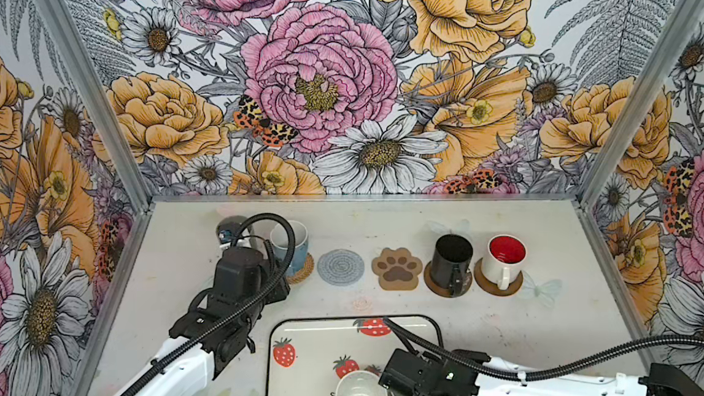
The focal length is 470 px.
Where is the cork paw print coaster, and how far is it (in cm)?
(396, 269), 109.8 cm
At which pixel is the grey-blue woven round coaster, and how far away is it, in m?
(337, 267), 1.094 m
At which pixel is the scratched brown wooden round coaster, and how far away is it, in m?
(428, 271), 1.075 m
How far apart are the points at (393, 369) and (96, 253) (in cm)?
76.8
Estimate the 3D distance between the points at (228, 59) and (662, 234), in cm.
99.8
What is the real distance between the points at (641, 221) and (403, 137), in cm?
58.2
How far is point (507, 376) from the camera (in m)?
0.551
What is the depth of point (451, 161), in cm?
119.9
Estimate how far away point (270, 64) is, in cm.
100.1
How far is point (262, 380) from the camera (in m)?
0.915
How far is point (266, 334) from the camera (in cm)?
97.4
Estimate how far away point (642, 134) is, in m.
1.059
